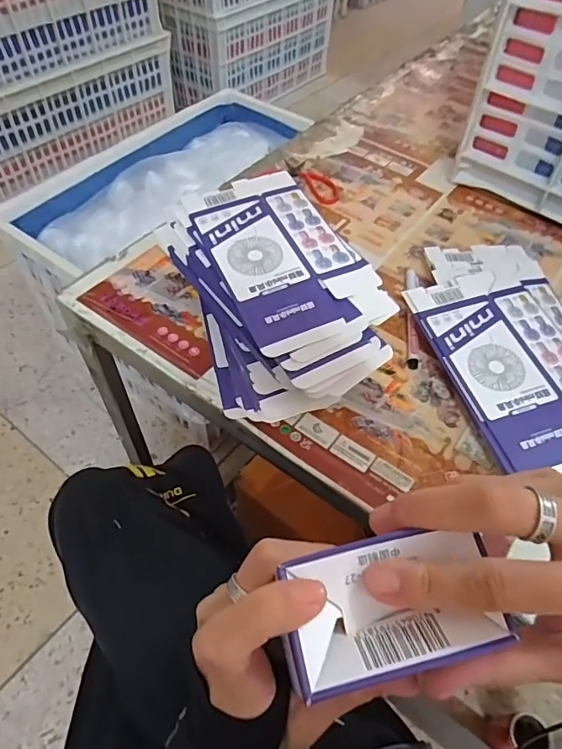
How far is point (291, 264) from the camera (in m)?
0.460
